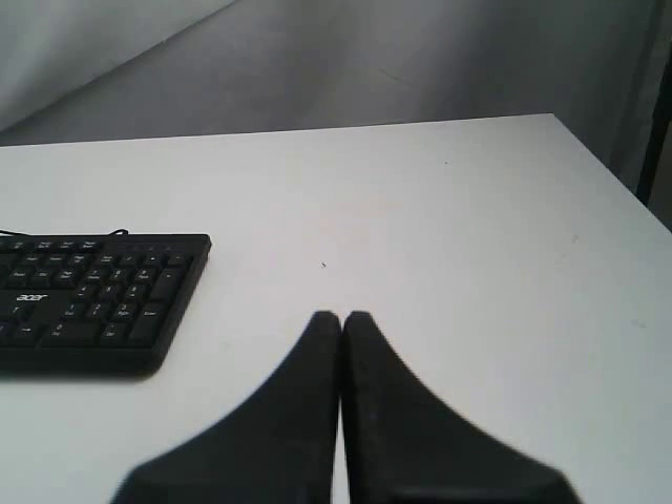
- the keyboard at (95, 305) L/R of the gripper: left
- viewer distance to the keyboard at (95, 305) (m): 0.34
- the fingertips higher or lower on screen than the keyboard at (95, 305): lower
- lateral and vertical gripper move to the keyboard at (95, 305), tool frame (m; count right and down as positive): -0.16, 0.09
